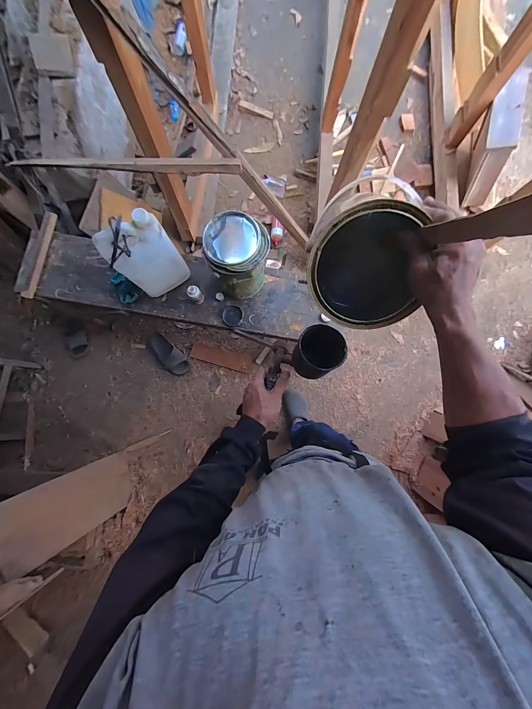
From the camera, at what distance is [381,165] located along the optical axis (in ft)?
5.62

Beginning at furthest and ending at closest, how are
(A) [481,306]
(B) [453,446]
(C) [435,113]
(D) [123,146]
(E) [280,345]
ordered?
1. (C) [435,113]
2. (A) [481,306]
3. (D) [123,146]
4. (E) [280,345]
5. (B) [453,446]

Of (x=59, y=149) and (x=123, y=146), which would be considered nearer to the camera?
(x=59, y=149)

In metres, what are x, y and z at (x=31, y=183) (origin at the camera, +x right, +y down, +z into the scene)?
(-0.832, -0.607, 0.960)

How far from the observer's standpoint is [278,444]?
57.74 inches

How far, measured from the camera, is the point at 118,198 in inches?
50.14

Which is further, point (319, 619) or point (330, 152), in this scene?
point (330, 152)

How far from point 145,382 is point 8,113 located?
44.07 inches

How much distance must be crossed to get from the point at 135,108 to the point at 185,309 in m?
0.61

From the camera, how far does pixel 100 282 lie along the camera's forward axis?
107.0 cm

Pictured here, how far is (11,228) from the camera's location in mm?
1355

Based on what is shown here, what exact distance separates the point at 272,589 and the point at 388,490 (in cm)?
18.6

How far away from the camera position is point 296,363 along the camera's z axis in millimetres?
512

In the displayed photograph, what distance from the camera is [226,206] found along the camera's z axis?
1.65 metres

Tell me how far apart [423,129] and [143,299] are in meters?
2.12

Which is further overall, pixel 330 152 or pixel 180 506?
pixel 330 152

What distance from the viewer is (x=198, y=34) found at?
1.26m

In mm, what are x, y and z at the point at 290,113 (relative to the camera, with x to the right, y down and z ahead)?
(164, -1578, 1768)

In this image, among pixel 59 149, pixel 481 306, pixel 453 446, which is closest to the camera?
pixel 453 446

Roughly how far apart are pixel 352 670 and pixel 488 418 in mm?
306

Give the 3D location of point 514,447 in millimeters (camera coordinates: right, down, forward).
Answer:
(285, 107, 309)

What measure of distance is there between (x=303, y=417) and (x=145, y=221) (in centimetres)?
106.7

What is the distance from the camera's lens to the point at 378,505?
298 mm
